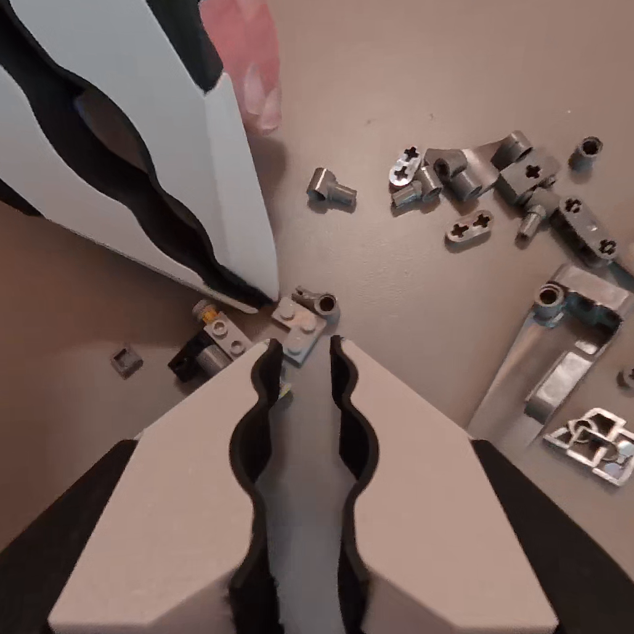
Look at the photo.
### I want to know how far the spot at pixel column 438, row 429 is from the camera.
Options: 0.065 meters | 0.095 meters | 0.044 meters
0.095 meters

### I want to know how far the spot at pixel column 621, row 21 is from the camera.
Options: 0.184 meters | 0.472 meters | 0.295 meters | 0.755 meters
0.184 meters

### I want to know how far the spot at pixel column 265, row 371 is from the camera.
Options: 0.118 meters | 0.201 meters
0.118 meters

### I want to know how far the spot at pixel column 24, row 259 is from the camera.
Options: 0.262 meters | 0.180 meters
0.180 meters

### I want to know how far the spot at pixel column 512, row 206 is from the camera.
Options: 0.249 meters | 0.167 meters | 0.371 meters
0.167 meters

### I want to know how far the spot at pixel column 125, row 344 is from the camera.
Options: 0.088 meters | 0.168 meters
0.168 meters

